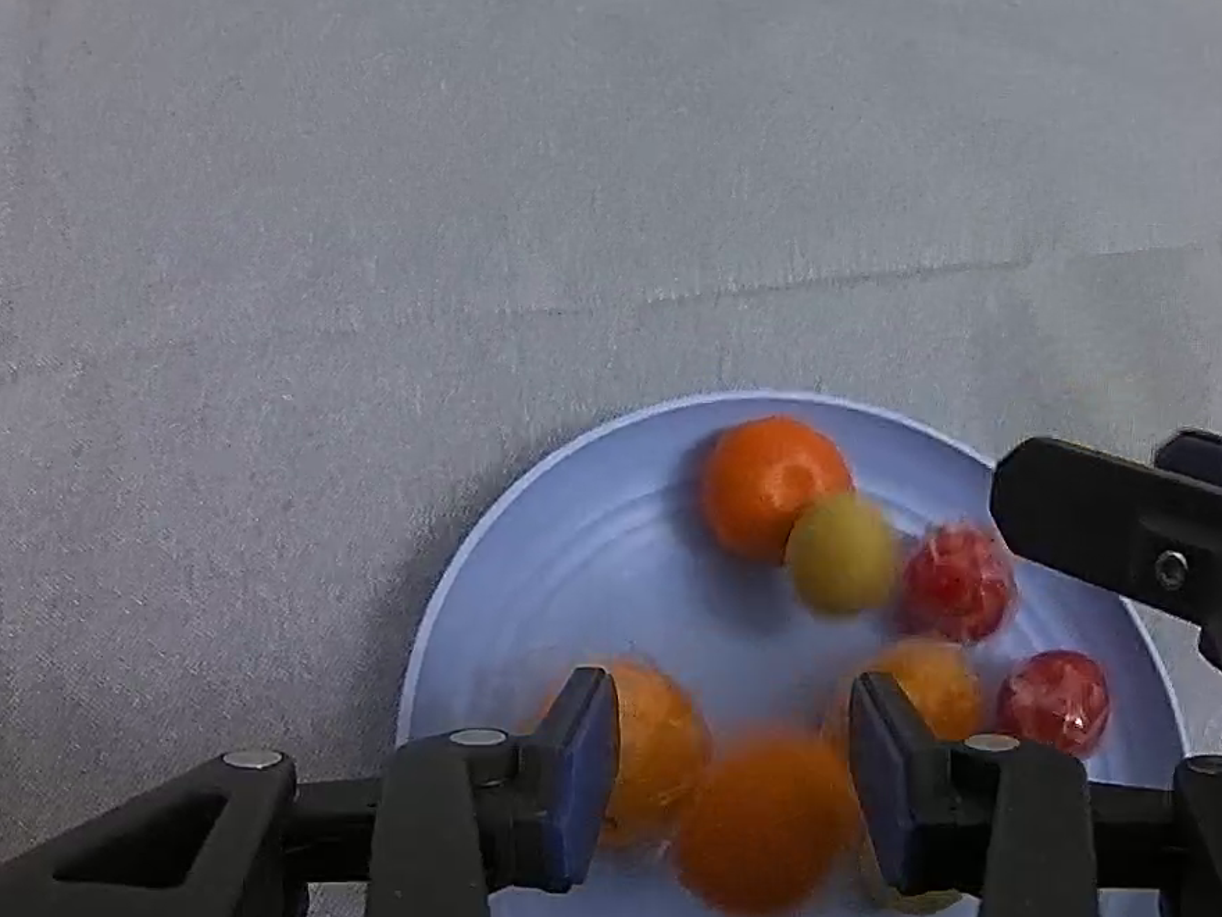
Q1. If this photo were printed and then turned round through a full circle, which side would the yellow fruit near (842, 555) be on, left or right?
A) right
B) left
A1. A)

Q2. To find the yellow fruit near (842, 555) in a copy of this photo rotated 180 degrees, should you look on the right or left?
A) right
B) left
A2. B)

